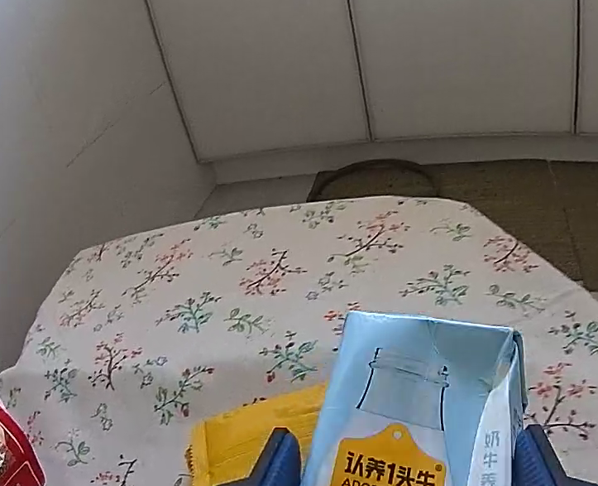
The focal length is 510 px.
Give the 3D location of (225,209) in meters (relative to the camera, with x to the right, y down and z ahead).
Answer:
(-0.162, -0.074, 1.110)

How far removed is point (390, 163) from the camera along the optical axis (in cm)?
104.2

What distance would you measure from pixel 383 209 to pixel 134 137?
2.050 feet

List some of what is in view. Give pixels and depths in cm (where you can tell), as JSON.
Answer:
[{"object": "yellow wrapper", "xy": [252, 439]}, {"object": "floral tablecloth", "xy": [220, 296], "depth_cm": 41.9}]

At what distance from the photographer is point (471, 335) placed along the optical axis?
0.13 m

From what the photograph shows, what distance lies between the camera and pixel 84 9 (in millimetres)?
768

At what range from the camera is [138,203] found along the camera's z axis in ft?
3.06

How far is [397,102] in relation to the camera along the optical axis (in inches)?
36.93

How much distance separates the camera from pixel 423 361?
4.92 inches

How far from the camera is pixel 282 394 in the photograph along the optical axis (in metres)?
0.30

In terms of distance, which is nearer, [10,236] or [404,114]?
[10,236]

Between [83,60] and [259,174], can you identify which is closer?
[83,60]

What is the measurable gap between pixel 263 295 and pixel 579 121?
76.1cm

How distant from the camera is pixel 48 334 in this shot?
1.467ft

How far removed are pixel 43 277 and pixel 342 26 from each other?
25.52 inches

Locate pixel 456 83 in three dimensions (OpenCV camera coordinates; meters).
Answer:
(0.276, -0.302, 0.881)

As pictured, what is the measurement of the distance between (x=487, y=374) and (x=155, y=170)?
94.7 cm

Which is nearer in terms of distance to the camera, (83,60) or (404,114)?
(83,60)
